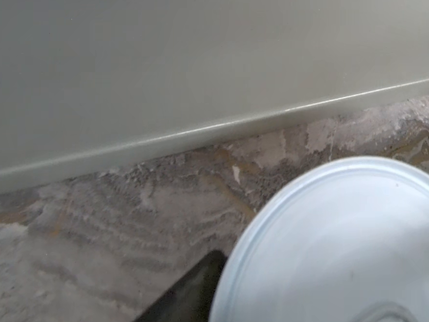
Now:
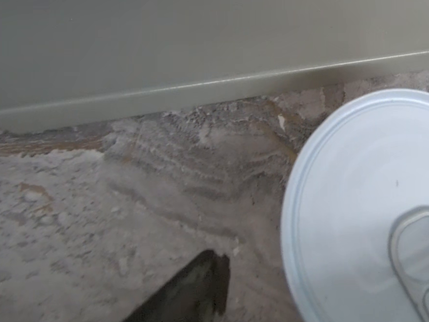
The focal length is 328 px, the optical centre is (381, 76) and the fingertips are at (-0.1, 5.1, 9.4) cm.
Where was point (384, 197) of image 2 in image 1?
[336, 292]
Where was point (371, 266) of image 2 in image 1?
out of view
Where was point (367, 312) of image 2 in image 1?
out of view
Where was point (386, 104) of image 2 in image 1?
[344, 174]
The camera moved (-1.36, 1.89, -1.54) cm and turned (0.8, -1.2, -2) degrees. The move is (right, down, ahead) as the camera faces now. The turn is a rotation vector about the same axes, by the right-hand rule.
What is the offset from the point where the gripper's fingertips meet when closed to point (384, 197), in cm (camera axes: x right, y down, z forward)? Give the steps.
In image 1: (336, 292)
Lens distortion: small
Corrected for the turn = (336, 292) rotated by (-0.8, 1.2, 2) degrees = (335, 296)
Disparity in y = 296 - 197 = 99 px
Pixels from centre = 296 - 76 = 220 px
Depth = (focal length · move down - pixels from centre · move ahead) / disparity = (328 · 1.89 - 220 · (-1.54)) / 99 = (619.92 - (-338.8)) / 99 = 958.72 / 99 = 9.7 cm
Right of the camera ≈ 0.1 cm
Down from the camera ≈ 3.3 cm
From the fingertips = (right, down, depth) - fingertips = (0.1, 3.3, 9.7) - (-0.1, 5.1, 9.4) = (0.2, -1.8, 0.3) cm
If I closed now, would that point be between the fingertips? maybe
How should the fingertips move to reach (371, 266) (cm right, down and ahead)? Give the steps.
In image 1: out of view, so can't triangulate
Estimated depth ≈ 9.1 cm
Right of the camera ≈ -0.3 cm
Down from the camera ≈ 4.9 cm
From the fingertips = (right, down, depth) - fingertips = (-0.3, 4.9, 9.1) - (-0.1, 5.1, 9.4) = (-0.2, -0.2, -0.3) cm
If I closed now, would that point be between the fingertips? yes
